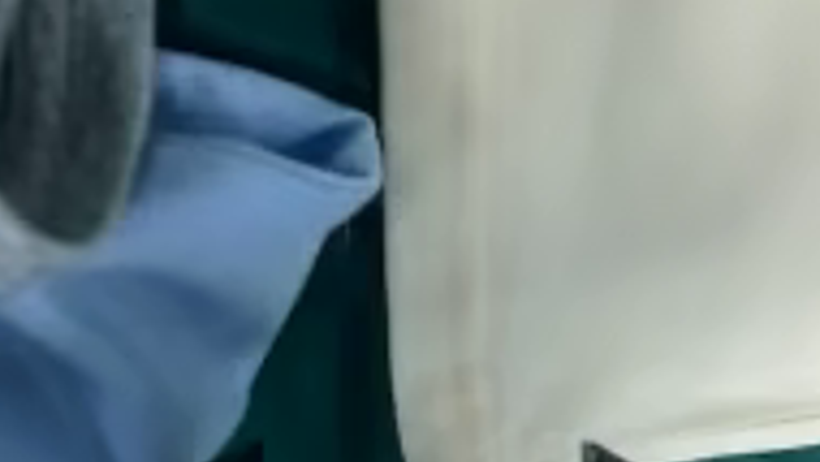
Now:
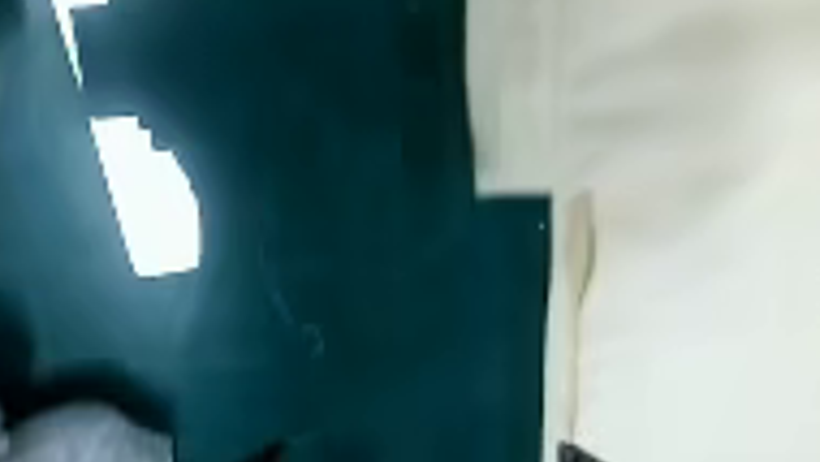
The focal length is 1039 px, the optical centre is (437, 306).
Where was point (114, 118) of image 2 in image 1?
out of view
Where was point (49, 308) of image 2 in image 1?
out of view
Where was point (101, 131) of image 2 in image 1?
out of view
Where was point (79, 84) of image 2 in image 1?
out of view
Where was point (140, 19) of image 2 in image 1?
out of view
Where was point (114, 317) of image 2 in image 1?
out of view
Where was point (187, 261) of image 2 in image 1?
out of view
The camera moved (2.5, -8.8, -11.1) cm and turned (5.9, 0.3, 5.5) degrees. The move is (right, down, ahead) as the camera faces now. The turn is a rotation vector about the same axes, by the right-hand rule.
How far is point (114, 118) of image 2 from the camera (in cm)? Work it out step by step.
Same point in image 1: out of view, so can't triangulate
Depth by eye: about 22.3 cm
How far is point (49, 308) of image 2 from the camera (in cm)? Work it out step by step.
Same point in image 1: out of view, so can't triangulate
Depth by eye: about 24.0 cm
